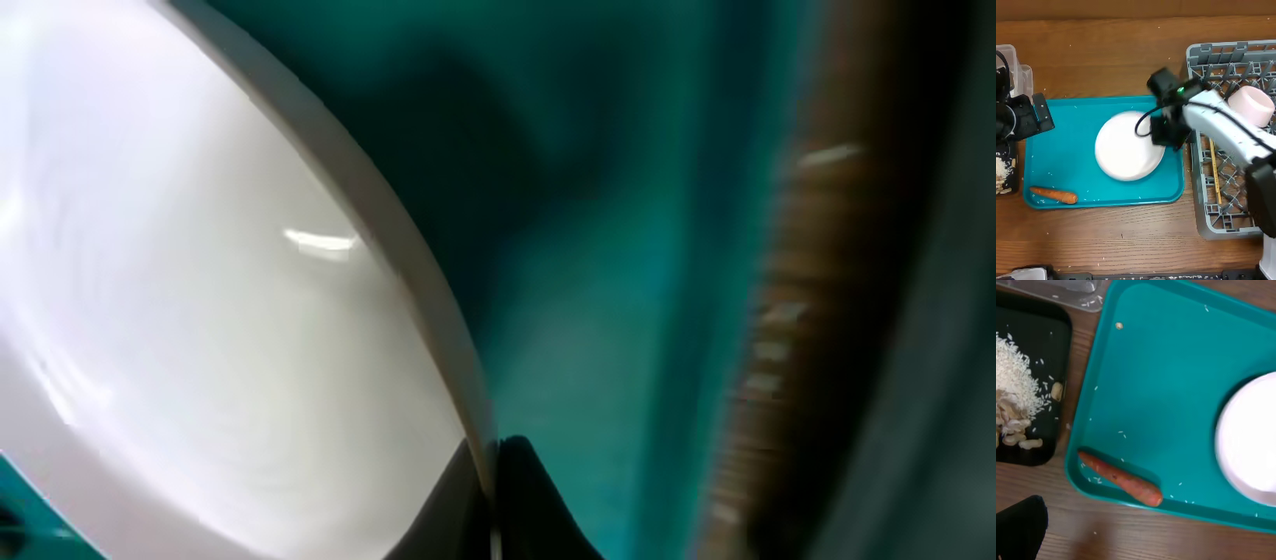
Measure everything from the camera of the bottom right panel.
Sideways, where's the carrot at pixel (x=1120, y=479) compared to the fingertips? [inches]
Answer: 2.4 inches to the left.
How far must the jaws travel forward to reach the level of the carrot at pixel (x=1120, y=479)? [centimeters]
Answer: 19.0 centimeters.
